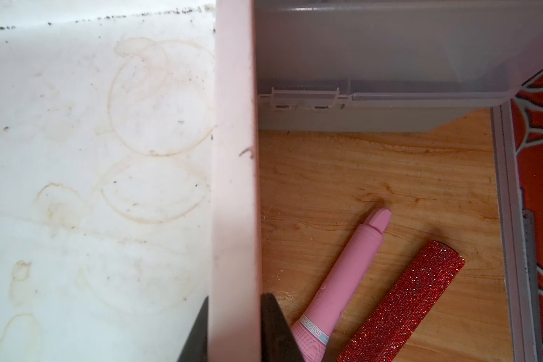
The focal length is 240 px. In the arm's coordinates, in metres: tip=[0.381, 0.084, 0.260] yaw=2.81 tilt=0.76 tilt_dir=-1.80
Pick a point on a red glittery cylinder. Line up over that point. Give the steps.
Red glittery cylinder: at (369, 353)
Where the gripper would land: (242, 308)
Offset right in the picture ≈ 0.123 m
Offset up in the picture ≈ -0.083 m
Picture right, in the arm's axes = (cos(yaw), sin(yaw)) = (cos(2.81), sin(2.81)) = (-0.946, 0.326)
Picture up, in the arm's axes = (-sin(yaw), cos(yaw)) = (-0.326, -0.946)
Move = offset right × picture right + offset up × picture up = 0.123 × (-0.946, 0.326) + (-0.083) × (-0.326, -0.946) = (-0.089, 0.119) m
Goal = tip + move = (0.381, 0.084) + (-0.089, 0.119) = (0.292, 0.203) m
Length of the move = √((-0.089)² + 0.119²) = 0.149 m
Lined up before moving (within 0.02 m)? 0.149 ≥ 0.02, so no
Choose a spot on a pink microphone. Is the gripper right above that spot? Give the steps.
Pink microphone: at (313, 328)
Where the gripper would land: (242, 308)
Offset right in the picture ≈ 0.063 m
Offset up in the picture ≈ -0.062 m
Picture right, in the arm's axes = (cos(yaw), sin(yaw)) = (cos(2.81), sin(2.81)) = (-0.946, 0.326)
Picture up, in the arm's axes = (-sin(yaw), cos(yaw)) = (-0.326, -0.946)
Move = offset right × picture right + offset up × picture up = 0.063 × (-0.946, 0.326) + (-0.062) × (-0.326, -0.946) = (-0.039, 0.079) m
Goal = tip + move = (0.381, 0.084) + (-0.039, 0.079) = (0.342, 0.163) m
Length of the move = √((-0.039)² + 0.079²) = 0.088 m
Lined up (within 0.02 m)? 0.088 ≥ 0.02, so no
